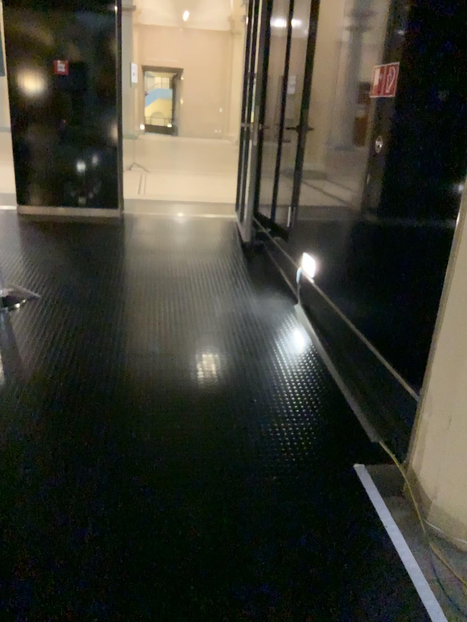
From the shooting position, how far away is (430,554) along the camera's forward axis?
6.81ft

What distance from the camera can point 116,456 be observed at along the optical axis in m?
2.22

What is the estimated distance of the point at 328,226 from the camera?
3.54 meters

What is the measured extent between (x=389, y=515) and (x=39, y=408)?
1641 mm

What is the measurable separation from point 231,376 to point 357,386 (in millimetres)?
681

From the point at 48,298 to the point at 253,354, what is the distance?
1567 millimetres

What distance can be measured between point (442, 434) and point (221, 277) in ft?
8.37

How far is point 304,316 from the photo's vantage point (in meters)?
3.65

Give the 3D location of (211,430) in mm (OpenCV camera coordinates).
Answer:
(-97, 586, 2432)

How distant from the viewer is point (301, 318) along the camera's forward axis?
11.9ft

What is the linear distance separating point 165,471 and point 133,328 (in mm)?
1327

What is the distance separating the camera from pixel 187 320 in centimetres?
347

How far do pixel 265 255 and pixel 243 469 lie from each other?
115 inches

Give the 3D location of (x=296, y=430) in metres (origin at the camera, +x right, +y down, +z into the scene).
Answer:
(0.30, 0.60, 2.47)

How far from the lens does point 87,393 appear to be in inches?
104

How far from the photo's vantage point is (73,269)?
4207mm

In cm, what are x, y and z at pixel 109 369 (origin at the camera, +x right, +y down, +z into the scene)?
(-67, 36, 285)

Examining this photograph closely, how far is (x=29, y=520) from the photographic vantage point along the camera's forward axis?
1.87 m
